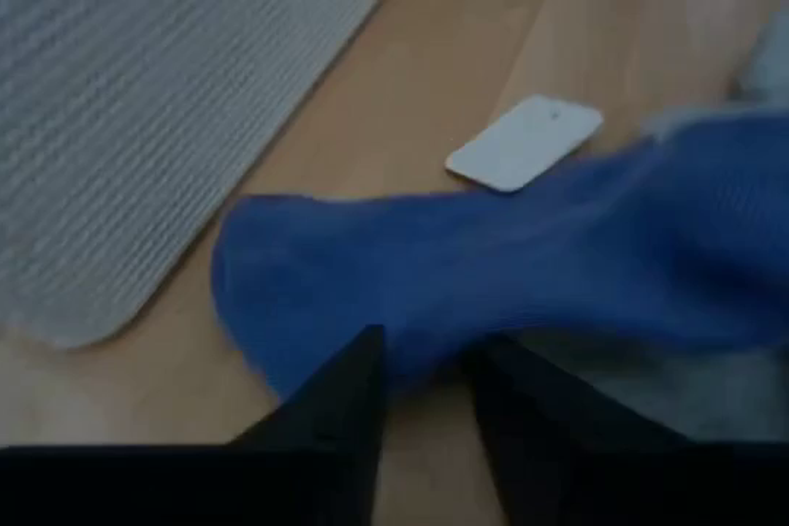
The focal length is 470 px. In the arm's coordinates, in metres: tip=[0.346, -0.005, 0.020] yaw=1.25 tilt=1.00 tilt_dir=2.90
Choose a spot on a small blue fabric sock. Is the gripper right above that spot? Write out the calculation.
Small blue fabric sock: pixel (669, 243)
Going straight down, the gripper lands at: (430, 350)
Gap right in the picture ≈ 0.053 m
Gap up in the picture ≈ 0.014 m
Picture right, in the arm's axes = (cos(yaw), sin(yaw)) = (cos(1.25), sin(1.25)) = (0.315, 0.949)
Picture up, in the arm's axes = (-sin(yaw), cos(yaw)) = (-0.949, 0.315)
Move = gap right × picture right + gap up × picture up = 0.053 × (0.315, 0.949) + 0.014 × (-0.949, 0.315) = (0.003, 0.055) m
New position = tip + move = (0.346, -0.005) + (0.003, 0.055) = (0.349, 0.050) m
Length of the move = √(0.003² + 0.055²) = 0.055 m
Lined up (within 0.02 m)? 0.055 ≥ 0.02, so no
